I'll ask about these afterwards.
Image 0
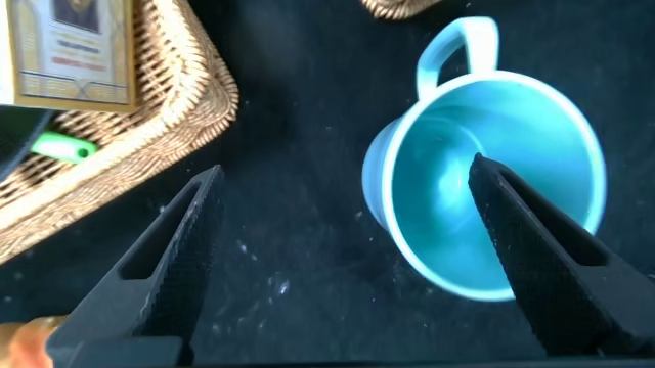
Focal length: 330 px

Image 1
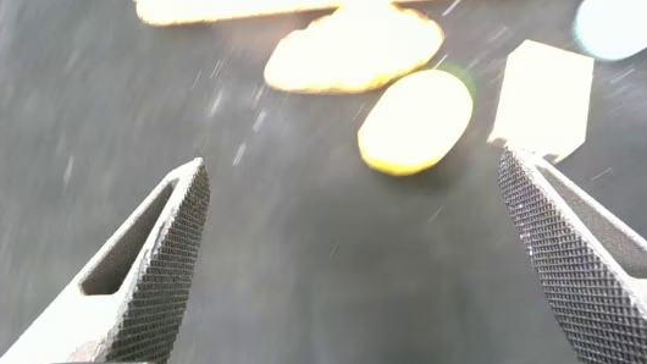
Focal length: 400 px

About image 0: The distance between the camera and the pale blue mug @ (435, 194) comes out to 8.0 inches.
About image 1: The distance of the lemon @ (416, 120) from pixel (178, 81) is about 8.6 inches.
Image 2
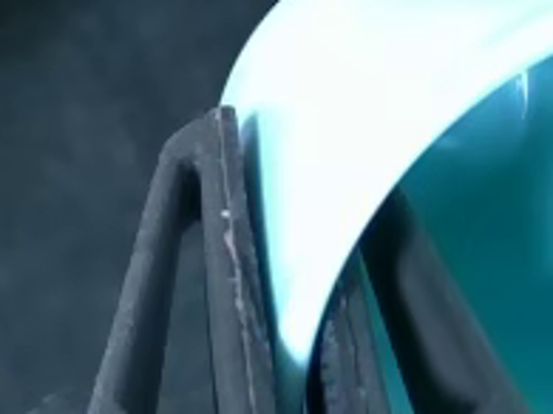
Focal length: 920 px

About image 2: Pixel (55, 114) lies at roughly 7.5 inches from the camera.
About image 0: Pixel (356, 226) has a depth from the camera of 8.3 inches.
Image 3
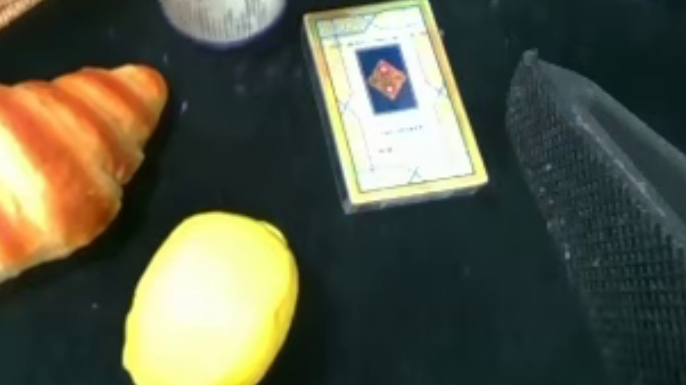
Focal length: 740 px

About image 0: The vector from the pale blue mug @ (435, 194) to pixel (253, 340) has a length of 5.9 inches.
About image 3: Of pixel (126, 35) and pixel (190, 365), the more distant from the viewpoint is pixel (126, 35).
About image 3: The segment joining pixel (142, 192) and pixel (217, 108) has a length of 2.2 inches.
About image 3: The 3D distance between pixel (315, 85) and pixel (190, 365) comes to 6.0 inches.
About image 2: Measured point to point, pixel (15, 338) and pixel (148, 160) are 1.9 inches apart.
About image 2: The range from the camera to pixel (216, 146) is 4.0 inches.
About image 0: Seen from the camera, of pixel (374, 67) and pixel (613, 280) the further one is pixel (374, 67).
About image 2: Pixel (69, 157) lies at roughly 7.5 inches from the camera.
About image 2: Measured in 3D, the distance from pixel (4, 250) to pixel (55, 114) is 1.2 inches.
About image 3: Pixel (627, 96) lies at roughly 15.3 inches from the camera.
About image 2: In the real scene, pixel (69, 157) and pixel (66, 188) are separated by 0.3 inches, point to point.
